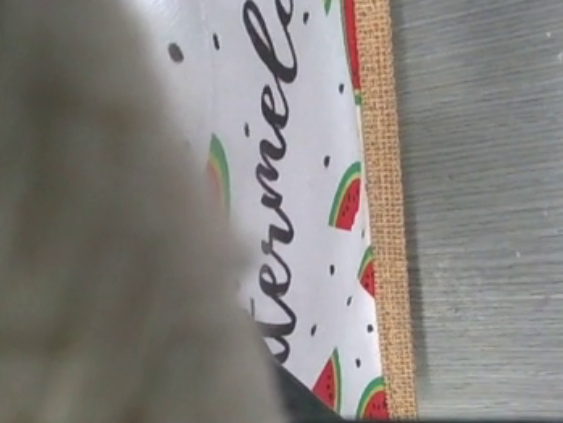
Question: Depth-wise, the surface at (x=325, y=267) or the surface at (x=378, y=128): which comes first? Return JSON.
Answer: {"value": "surface at (x=325, y=267)"}

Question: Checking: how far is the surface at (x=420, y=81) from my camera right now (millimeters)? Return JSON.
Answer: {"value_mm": 259}

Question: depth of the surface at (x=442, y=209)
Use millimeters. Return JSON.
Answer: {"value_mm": 266}

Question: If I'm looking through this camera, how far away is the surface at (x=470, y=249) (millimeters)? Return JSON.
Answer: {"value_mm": 266}

